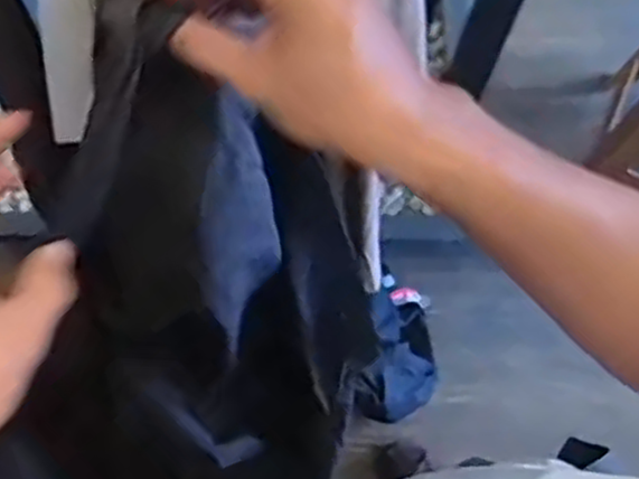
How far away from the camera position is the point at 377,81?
0.373 metres

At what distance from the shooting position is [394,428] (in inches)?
58.52

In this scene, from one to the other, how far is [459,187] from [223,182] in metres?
0.142

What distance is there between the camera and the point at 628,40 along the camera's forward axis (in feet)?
6.520

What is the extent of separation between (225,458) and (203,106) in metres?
0.404

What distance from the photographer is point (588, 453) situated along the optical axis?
2.259 feet

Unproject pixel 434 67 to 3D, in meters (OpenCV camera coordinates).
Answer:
(0.229, -0.343, 1.740)

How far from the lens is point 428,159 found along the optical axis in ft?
1.254

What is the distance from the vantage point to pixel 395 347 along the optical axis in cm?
144.9

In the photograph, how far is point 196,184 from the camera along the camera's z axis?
0.466 meters

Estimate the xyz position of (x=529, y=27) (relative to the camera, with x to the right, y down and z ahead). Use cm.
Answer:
(46.9, -47.1, 195.5)

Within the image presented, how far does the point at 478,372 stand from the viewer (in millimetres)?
1576

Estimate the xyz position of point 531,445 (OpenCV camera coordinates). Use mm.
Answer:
(395, 393, 1575)

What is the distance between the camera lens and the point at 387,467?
4.736ft
